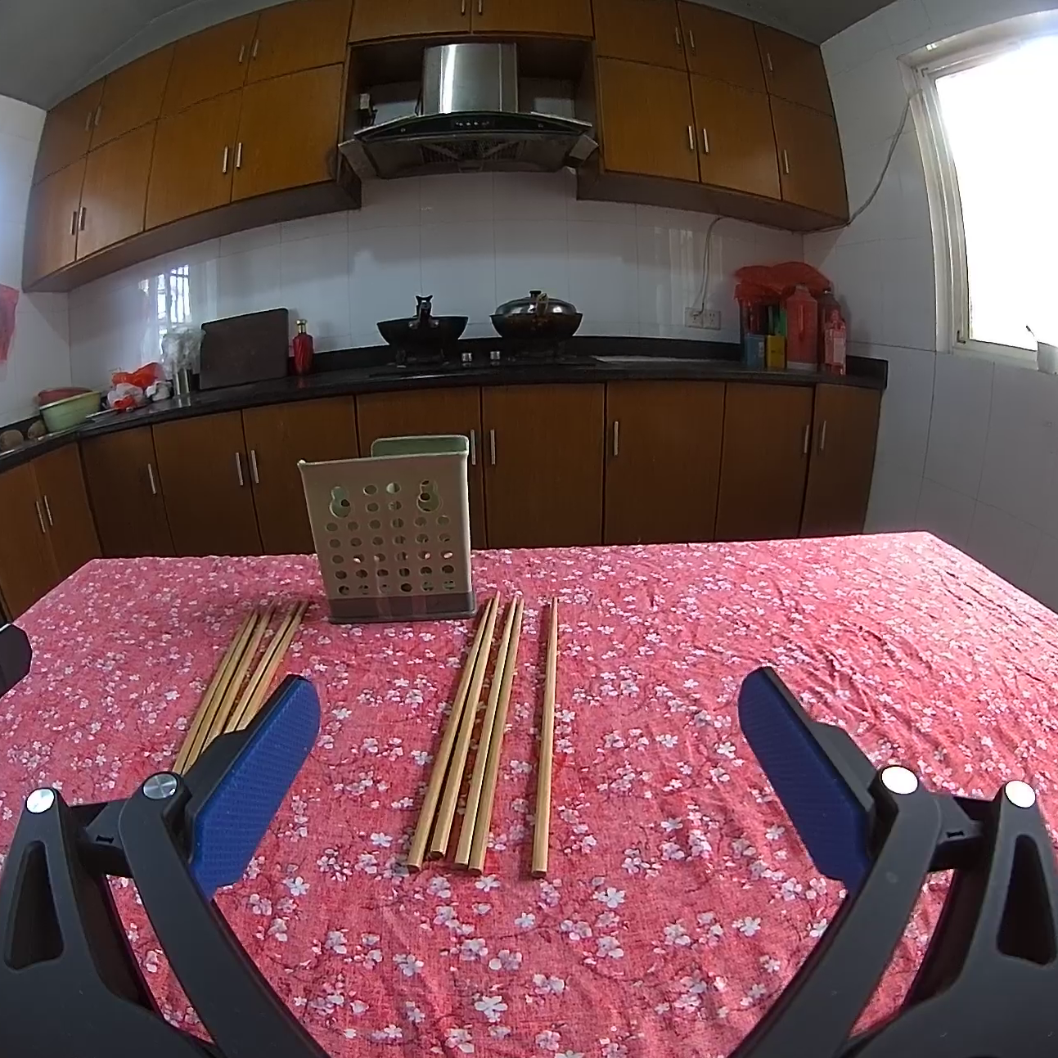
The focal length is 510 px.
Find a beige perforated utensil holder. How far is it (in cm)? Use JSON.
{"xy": [388, 519], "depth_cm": 38.4}
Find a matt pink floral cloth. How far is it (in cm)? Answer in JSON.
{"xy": [683, 902], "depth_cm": 17.8}
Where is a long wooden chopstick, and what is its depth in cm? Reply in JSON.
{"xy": [488, 619], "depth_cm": 41.5}
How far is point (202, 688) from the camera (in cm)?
31.5
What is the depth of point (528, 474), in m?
1.57
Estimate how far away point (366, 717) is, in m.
0.30
